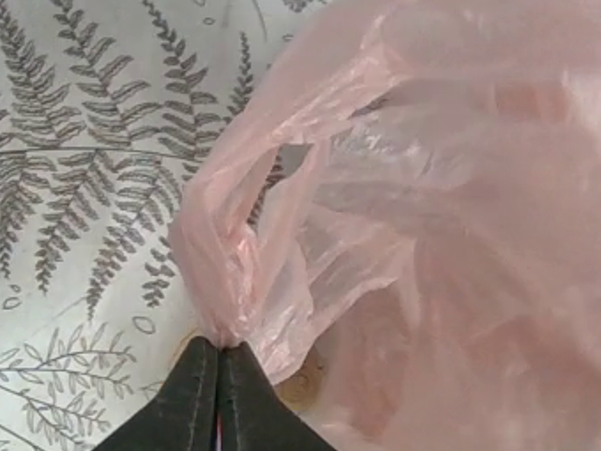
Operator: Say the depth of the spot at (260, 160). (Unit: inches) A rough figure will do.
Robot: Roughly 6in
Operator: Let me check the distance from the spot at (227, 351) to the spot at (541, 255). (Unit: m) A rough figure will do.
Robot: Roughly 0.09m
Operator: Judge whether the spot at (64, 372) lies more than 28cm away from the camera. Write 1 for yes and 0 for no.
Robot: 0
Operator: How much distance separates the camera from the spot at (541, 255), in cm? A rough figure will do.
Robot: Roughly 19cm
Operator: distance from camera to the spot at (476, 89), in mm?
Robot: Roughly 176mm
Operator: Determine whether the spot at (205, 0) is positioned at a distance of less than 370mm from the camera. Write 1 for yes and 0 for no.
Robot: 1
